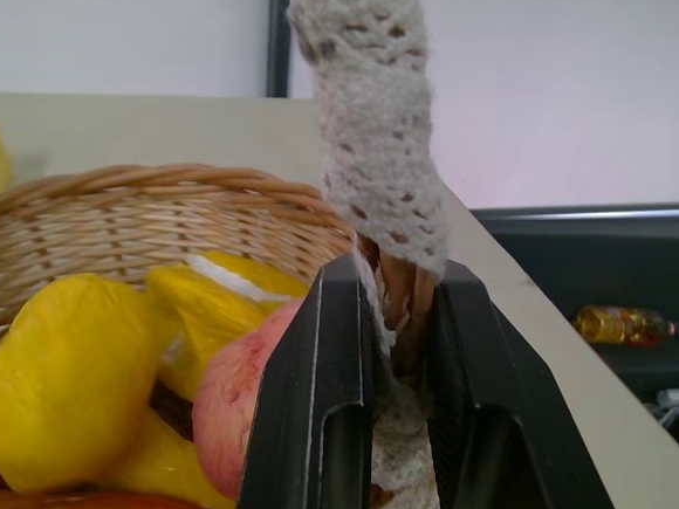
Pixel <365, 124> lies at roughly six centimetres from the camera.
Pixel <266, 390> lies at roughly six centimetres from the camera.
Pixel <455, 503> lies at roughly seven centimetres from the camera.
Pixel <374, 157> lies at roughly six centimetres from the camera.
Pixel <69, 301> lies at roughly fifteen centimetres from the camera.
